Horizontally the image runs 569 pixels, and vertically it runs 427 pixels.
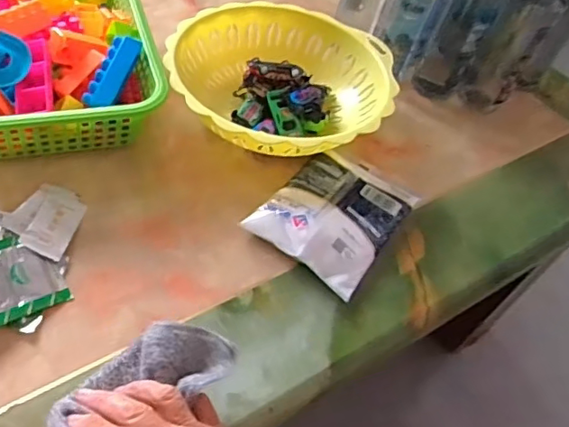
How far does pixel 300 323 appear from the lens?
50.6 centimetres

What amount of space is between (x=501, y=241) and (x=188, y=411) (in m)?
0.366

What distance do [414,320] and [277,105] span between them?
0.828 ft

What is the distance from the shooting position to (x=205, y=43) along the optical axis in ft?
2.191

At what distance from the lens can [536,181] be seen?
690 mm

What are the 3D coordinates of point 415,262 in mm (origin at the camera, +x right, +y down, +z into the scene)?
(119, 44, 575)

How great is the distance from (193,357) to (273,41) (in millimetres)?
429

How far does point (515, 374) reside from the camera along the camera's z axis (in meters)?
1.119

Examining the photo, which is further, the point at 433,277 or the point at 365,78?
the point at 365,78

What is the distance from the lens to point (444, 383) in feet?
3.678

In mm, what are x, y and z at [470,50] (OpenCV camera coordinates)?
(210, -191, 694)

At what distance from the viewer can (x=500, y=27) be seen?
0.692 m

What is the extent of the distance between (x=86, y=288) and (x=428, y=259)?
1.056 feet

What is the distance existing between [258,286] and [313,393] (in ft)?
0.322

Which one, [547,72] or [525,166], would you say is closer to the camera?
[525,166]

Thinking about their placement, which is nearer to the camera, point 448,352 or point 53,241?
point 53,241

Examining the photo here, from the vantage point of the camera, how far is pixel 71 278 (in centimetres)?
47.9

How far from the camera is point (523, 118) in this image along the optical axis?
735 millimetres

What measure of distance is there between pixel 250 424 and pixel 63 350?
15.4cm

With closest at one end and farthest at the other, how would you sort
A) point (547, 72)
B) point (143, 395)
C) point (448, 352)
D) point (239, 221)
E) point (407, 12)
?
point (143, 395) < point (239, 221) < point (407, 12) < point (547, 72) < point (448, 352)

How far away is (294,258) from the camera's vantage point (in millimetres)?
530

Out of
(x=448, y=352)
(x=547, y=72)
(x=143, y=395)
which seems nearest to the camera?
(x=143, y=395)

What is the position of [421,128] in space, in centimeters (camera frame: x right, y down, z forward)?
(15.7, -10.2, 70.6)
